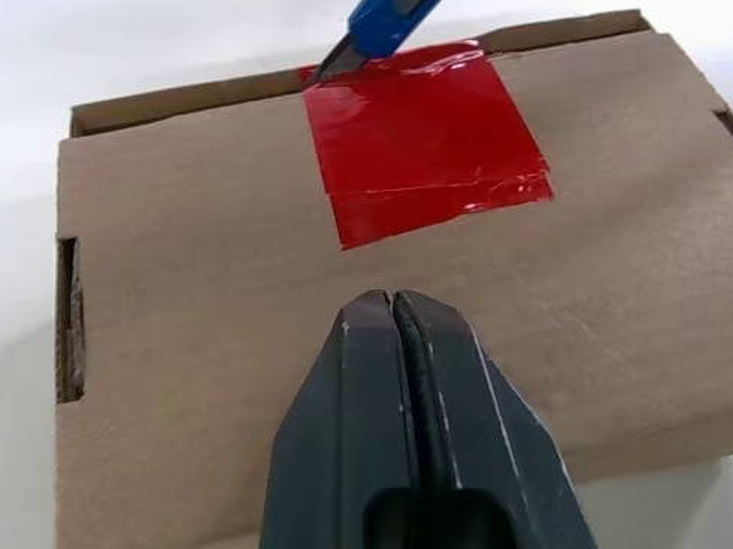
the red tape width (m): 0.045
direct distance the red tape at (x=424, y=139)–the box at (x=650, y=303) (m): 0.055
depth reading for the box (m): 0.102
